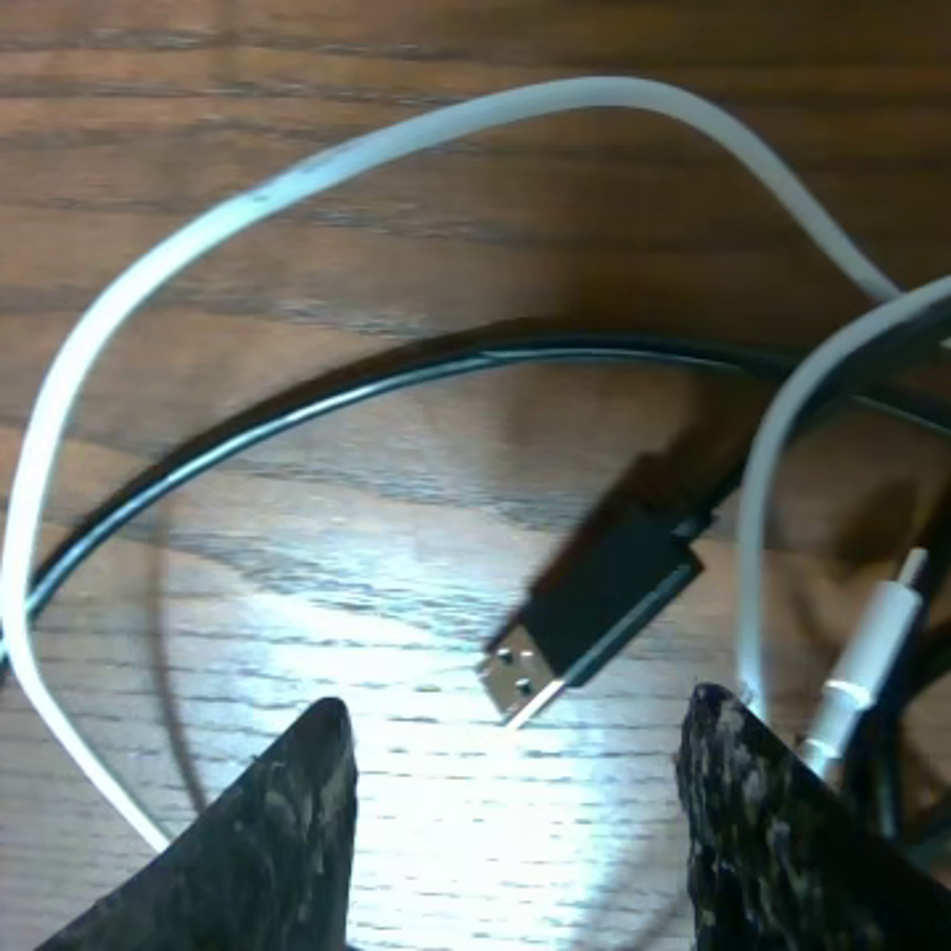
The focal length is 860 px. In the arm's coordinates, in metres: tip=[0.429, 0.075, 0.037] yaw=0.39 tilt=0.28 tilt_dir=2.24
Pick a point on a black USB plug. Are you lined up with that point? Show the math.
Black USB plug: pixel (587, 606)
Spot straight below the gripper: (521, 644)
Error right in the image ≈ 0.010 m
Error up in the image ≈ 0.009 m
Image right, in the arm's axes = (cos(yaw), sin(yaw)) = (cos(0.39), sin(0.39)) = (0.925, 0.380)
Image up, in the arm's axes = (-sin(yaw), cos(yaw)) = (-0.380, 0.925)
Move = error right × image right + error up × image up = 0.010 × (0.925, 0.380) + 0.009 × (-0.380, 0.925) = (0.006, 0.012) m
Target = tip + move = (0.429, 0.075) + (0.006, 0.012) = (0.435, 0.087) m
Length of the move = √(0.006² + 0.012²) = 0.013 m
Lined up (within 0.02 m)? 0.013 < 0.02, so yes
